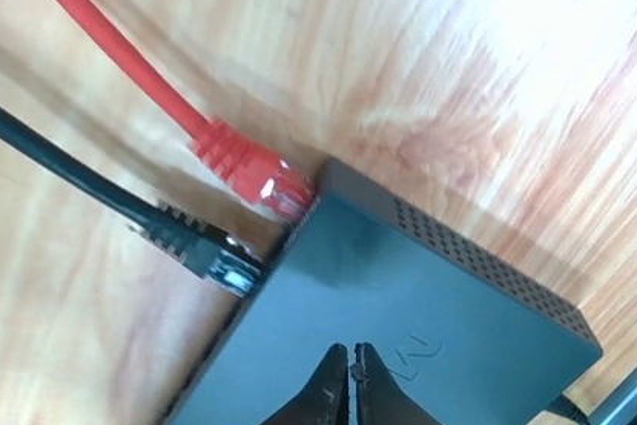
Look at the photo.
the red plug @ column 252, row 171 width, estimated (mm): 14
